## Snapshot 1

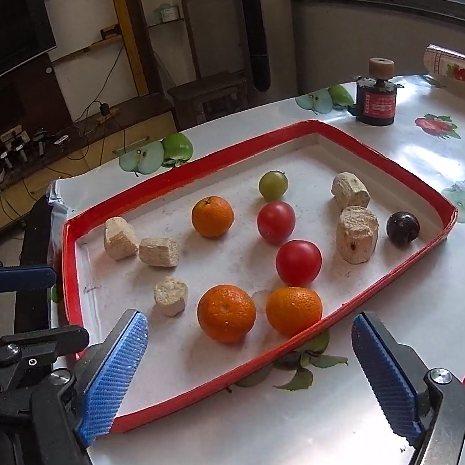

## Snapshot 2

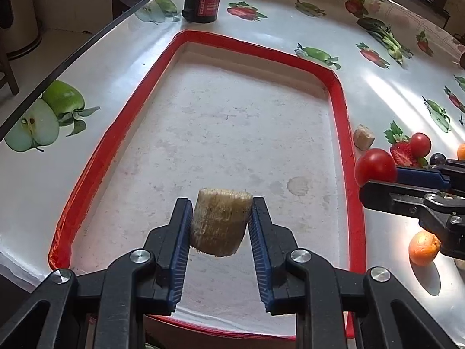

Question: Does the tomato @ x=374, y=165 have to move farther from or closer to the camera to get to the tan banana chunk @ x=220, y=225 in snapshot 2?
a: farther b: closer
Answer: b

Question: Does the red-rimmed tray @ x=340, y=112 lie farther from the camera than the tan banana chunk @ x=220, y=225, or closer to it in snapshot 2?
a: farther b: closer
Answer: a

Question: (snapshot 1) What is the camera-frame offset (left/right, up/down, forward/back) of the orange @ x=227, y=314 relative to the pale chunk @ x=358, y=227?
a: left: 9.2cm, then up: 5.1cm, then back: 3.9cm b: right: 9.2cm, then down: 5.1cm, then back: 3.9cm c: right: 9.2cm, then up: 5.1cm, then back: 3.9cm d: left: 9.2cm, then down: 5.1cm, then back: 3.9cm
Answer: d

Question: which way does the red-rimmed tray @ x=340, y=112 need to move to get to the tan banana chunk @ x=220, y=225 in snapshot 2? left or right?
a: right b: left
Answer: b

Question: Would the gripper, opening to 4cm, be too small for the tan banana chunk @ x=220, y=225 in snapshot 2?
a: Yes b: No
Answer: b

